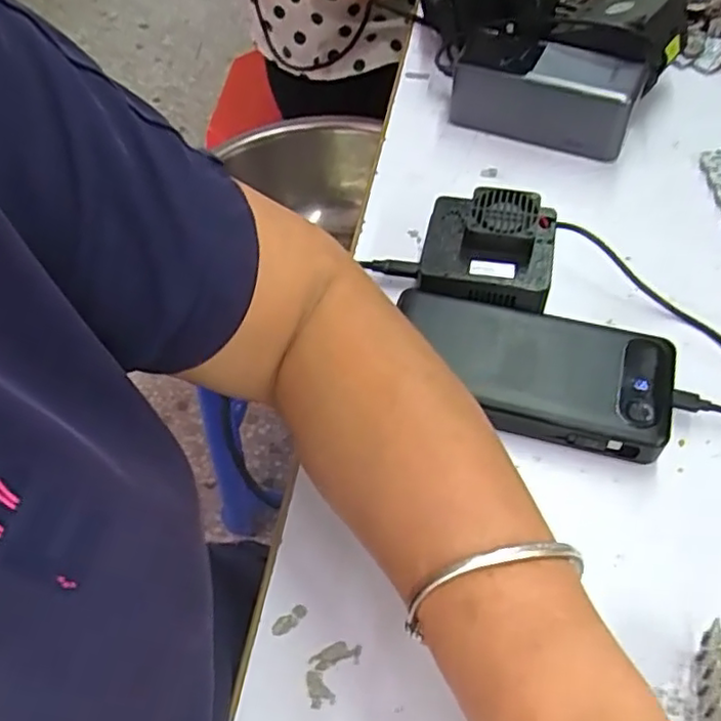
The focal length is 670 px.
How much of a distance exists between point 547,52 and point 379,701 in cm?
46.2

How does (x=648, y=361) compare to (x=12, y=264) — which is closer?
(x=12, y=264)

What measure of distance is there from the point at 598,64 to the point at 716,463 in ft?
1.022

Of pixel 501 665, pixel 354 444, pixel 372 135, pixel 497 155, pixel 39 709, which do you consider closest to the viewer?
pixel 39 709

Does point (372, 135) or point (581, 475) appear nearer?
point (581, 475)

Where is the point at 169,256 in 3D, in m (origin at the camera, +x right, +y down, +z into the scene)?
(-0.062, -0.033, 0.221)

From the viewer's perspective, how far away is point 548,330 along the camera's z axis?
14.86 inches

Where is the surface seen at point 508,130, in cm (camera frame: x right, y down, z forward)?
(11.3, -17.5, 52.2)

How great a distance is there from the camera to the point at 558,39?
1.694 ft

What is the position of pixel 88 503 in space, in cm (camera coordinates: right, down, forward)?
(-8.1, 4.3, 19.7)

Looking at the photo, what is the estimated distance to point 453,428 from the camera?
0.246m

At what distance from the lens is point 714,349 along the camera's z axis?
39.2cm

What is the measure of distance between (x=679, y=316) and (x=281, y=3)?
0.644 meters

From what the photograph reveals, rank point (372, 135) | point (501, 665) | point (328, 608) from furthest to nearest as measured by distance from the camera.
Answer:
point (372, 135)
point (328, 608)
point (501, 665)

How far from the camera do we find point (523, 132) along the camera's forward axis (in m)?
0.517

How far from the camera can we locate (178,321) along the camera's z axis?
0.235m

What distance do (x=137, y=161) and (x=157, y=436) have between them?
0.091m

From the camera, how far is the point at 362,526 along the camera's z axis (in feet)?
0.836

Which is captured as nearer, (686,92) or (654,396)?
(654,396)

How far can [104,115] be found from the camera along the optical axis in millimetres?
209

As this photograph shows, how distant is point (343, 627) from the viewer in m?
0.304

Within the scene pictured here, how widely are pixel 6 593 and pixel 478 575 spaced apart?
0.139 metres

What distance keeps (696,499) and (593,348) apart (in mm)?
95
